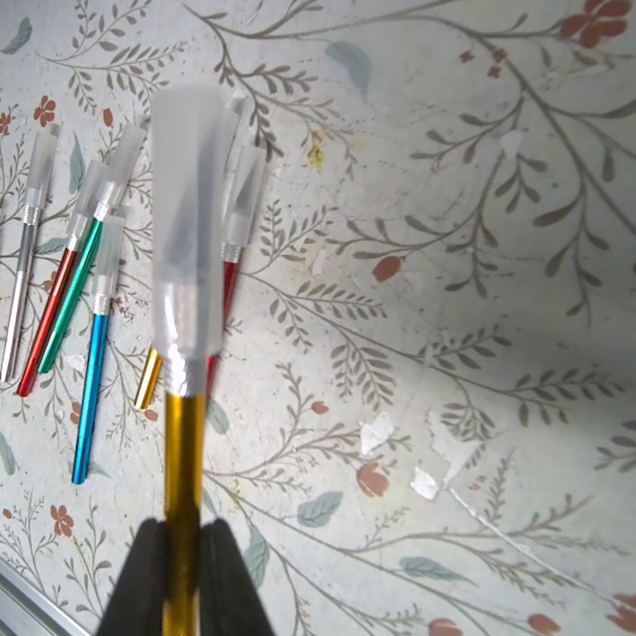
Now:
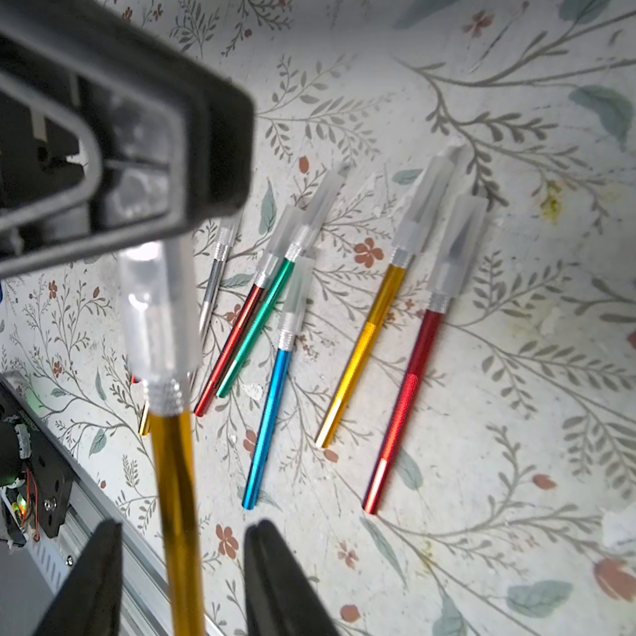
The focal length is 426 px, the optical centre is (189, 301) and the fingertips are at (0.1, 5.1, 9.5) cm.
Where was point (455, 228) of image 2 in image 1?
[241, 179]
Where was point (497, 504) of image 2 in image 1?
[287, 434]
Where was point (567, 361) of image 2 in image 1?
[332, 297]
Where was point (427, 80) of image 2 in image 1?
[213, 30]
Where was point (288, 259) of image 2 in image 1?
[97, 218]
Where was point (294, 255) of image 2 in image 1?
[102, 214]
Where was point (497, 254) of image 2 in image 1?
[277, 202]
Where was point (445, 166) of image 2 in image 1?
[230, 118]
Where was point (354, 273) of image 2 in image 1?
[160, 229]
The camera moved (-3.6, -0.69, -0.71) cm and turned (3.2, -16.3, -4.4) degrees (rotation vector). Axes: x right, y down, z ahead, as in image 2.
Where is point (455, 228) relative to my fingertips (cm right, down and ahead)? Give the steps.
Match in image 1: (241, 179)
Lens distortion: small
Corrected for the turn = (241, 179) rotated by (-3.2, 16.3, 4.4) degrees = (380, 205)
Disparity in x = 380 - 455 = -75 px
Pixels from centre = 380 - 189 = 191 px
Depth = (focal length × move right - pixels from centre × move ahead) / disparity = (426 × (-3.6) - 191 × (-0.71)) / (-75) = (-1533.6 - (-135.61)) / (-75) = -1397.99 / (-75) = 18.6 cm
Right of the camera ≈ 11.7 cm
Down from the camera ≈ -2.9 cm
From the fingertips = (right, down, depth) - fingertips = (11.7, -2.9, 18.6) - (0.1, 5.1, 9.5) = (11.6, -8.0, 9.1) cm
Would the fingertips close on that exact spot? no
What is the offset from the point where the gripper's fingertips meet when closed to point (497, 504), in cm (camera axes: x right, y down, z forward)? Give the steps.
Match in image 1: (287, 434)
Lens distortion: small
Corrected for the turn = (287, 434) rotated by (-3.2, 16.3, 4.4) degrees = (418, 491)
Disparity in x = 418 - 497 = -79 px
Pixels from centre = 418 - 189 = 229 px
Depth = (focal length × move right - pixels from centre × move ahead) / disparity = (426 × (-3.6) - 229 × (-0.71)) / (-79) = (-1533.6 - (-162.59)) / (-79) = -1371.01 / (-79) = 17.4 cm
Right of the camera ≈ 12.7 cm
Down from the camera ≈ 7.7 cm
From the fingertips = (right, down, depth) - fingertips = (12.7, 7.7, 17.4) - (0.1, 5.1, 9.5) = (12.6, 2.6, 7.9) cm
Would the fingertips close on that exact spot? no
